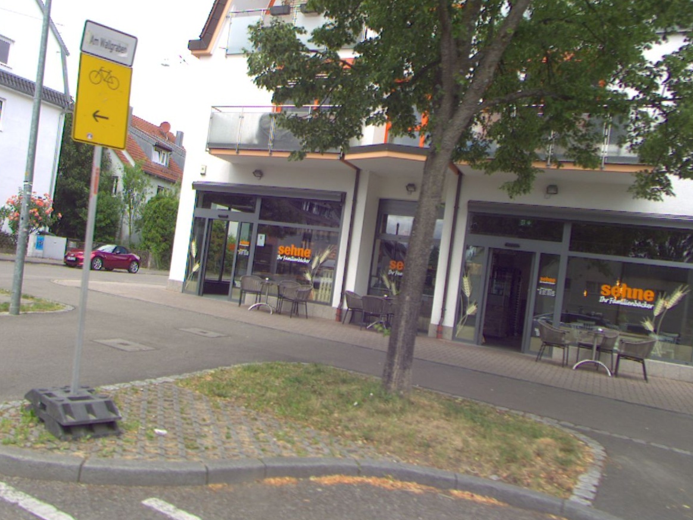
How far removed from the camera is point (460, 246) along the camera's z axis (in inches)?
534

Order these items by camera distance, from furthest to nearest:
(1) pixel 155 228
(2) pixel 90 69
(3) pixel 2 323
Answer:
(1) pixel 155 228 > (3) pixel 2 323 > (2) pixel 90 69

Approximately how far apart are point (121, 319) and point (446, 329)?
7.18m

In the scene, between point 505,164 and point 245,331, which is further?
point 245,331

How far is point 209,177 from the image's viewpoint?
16.2 m

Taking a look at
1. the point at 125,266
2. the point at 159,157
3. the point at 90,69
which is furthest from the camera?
the point at 159,157

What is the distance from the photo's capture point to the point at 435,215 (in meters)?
6.19

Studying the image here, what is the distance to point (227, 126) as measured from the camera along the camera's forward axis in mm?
14654

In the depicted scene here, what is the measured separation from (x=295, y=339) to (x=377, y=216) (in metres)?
6.02

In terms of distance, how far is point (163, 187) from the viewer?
136 ft

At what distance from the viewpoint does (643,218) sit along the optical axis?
12.0m

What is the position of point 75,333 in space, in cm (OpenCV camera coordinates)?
(-370, 96, 776)

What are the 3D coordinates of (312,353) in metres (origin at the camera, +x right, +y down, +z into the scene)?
(-0.53, 1.35, 8.81)

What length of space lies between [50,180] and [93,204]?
5.68 m

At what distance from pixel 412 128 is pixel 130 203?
101ft

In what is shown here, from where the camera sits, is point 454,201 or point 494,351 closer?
point 494,351

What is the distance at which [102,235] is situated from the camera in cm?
3599

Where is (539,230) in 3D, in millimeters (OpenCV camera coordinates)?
(5345, -787, 16860)

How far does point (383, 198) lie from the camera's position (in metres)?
15.1

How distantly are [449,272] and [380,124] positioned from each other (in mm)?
7118

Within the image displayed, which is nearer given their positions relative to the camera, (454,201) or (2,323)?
(2,323)

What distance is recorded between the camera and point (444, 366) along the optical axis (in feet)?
31.1

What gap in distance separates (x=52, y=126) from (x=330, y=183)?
21.7 m
